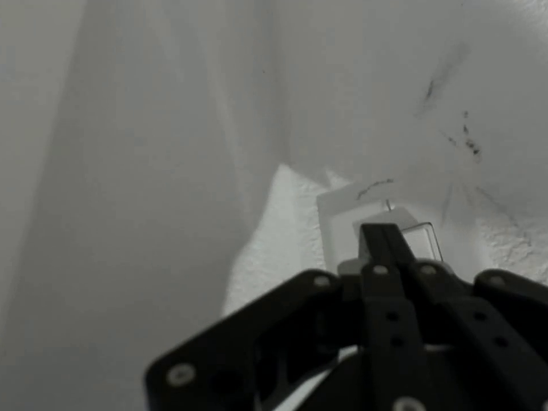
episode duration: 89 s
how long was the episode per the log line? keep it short 89 s
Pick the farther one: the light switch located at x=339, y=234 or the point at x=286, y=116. the point at x=286, y=116
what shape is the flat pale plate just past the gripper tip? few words roughly rectangular
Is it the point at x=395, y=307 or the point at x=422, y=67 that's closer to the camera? the point at x=395, y=307
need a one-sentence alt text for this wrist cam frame A black gripper reaches toward a pale plate on a scuffed white surface.
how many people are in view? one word Zero
